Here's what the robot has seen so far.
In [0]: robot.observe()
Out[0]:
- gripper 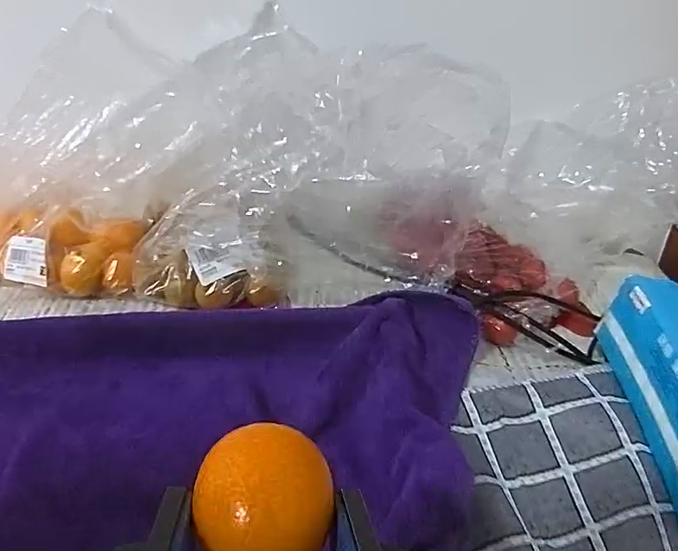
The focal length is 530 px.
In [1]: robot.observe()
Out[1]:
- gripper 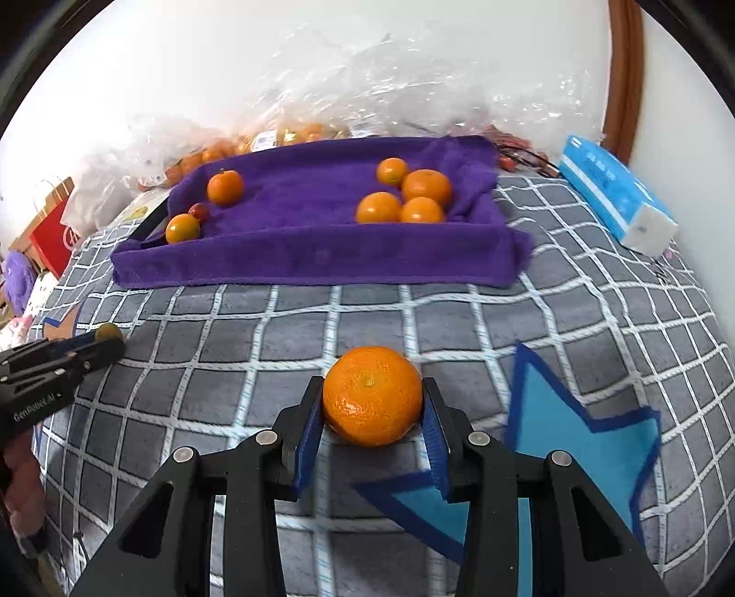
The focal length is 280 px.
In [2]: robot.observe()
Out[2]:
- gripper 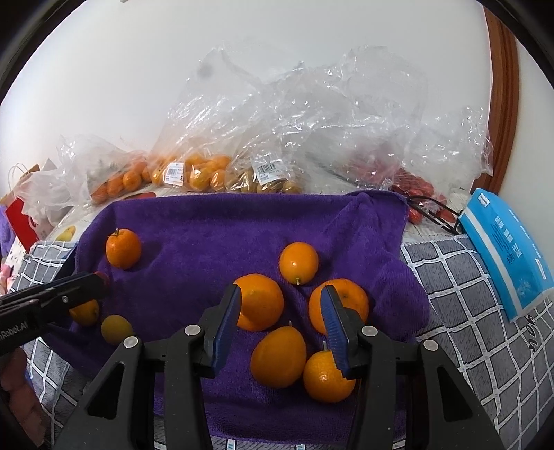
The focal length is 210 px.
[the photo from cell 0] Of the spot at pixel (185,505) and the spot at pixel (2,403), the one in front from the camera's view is the spot at pixel (185,505).
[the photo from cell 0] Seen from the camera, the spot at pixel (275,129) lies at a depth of 33.6 cm.
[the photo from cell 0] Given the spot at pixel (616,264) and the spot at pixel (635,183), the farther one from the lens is the spot at pixel (616,264).
